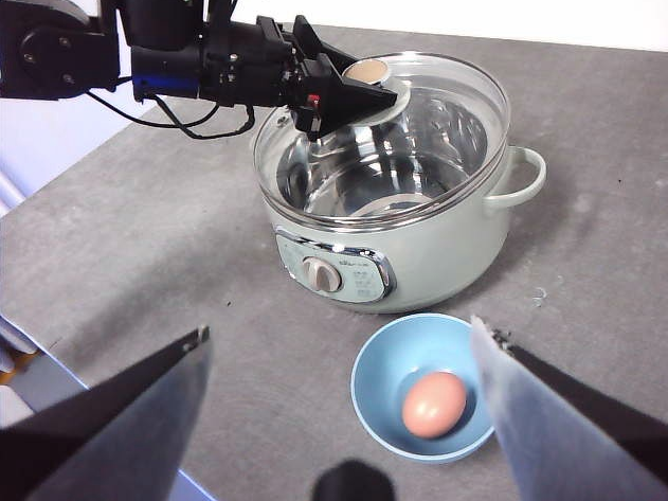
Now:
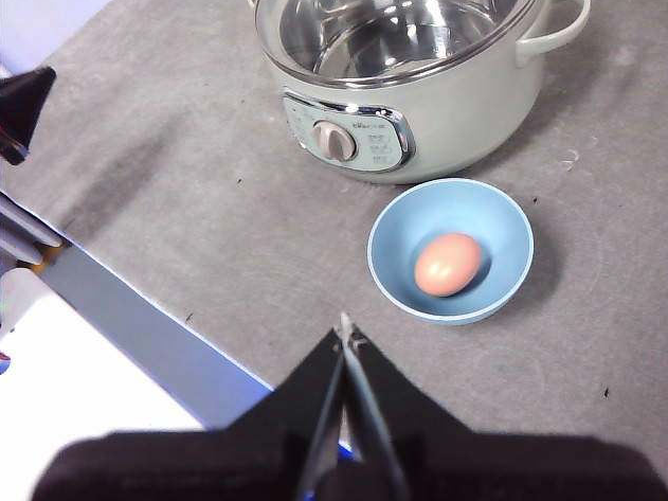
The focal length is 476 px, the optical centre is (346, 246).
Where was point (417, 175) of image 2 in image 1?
[398, 306]
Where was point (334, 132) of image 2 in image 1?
[321, 268]
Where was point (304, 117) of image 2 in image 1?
[294, 252]
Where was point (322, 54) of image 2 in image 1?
[311, 195]
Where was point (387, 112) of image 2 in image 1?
[371, 253]
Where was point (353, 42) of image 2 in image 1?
[340, 183]
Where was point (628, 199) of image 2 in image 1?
[594, 337]
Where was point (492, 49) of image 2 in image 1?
[463, 203]
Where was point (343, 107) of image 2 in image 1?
[330, 247]
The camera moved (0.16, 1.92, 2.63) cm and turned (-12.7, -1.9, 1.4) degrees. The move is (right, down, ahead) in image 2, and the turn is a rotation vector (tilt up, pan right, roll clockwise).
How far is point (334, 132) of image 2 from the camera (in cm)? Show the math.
Match in image 1: (321, 268)
Lens distortion: small
Without the rotation = (321, 268) rotated by (12.7, 1.9, -1.4) degrees = (336, 162)
Shift in y = 162 - 132 = 30 px
Pixels from centre = 162 - 246 = -84 px
Depth = (focal length * move down - pixels from centre * move ahead) / shift = (476 * 1.92 - (-84) * 2.63) / 30 = (913.92 - (-220.92)) / 30 = 1134.84 / 30 = 37.8 cm
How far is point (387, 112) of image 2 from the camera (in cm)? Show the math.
Match in image 1: (371, 253)
Lens distortion: small
Without the rotation = (371, 253) rotated by (12.7, 1.9, -1.4) degrees = (386, 145)
Shift in y = 145 - 112 = 33 px
Pixels from centre = 145 - 246 = -101 px
Depth = (focal length * move down - pixels from centre * move ahead) / shift = (476 * 1.92 - (-101) * 2.63) / 33 = (913.92 - (-265.63)) / 33 = 1179.55 / 33 = 35.7 cm
